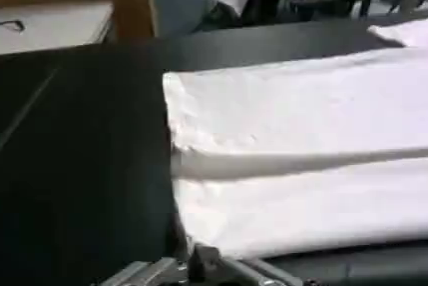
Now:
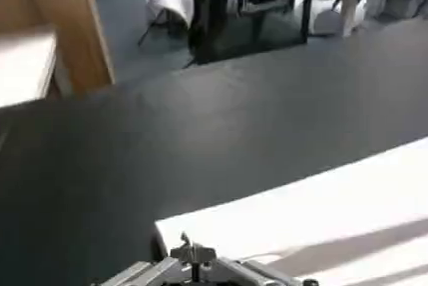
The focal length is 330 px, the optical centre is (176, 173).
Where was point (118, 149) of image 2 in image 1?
[149, 77]
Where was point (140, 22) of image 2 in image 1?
[196, 15]
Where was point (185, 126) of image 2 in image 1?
[209, 66]
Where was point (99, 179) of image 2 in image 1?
[130, 94]
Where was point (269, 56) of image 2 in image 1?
[299, 23]
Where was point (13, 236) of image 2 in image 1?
[57, 121]
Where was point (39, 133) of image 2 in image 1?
[87, 64]
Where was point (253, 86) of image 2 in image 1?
[277, 43]
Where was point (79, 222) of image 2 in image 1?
[108, 117]
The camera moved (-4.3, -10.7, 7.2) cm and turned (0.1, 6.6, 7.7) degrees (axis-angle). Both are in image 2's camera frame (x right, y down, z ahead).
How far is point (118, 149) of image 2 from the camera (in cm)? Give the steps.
In image 1: (149, 77)
Lens distortion: small
Corrected for the turn = (149, 77) rotated by (-0.1, -6.6, -7.7) degrees = (97, 83)
Disparity in y = 83 - 149 = -66 px
Pixels from centre = 83 - 173 = -90 px
Depth = (focal length · move down - pixels from centre · move ahead) / disparity = (330 · (-10.7) - (-90) · 7.2) / (-66) = (-3531 - (-648)) / (-66) = -2883 / (-66) = 43.7 cm
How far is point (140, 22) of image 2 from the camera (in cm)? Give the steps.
In image 1: (196, 15)
Lens distortion: small
Corrected for the turn = (196, 15) rotated by (-0.1, -6.6, -7.7) degrees = (137, 16)
Disparity in y = 16 - 22 = -6 px, too small to triangulate
Depth ≈ 393.6 cm
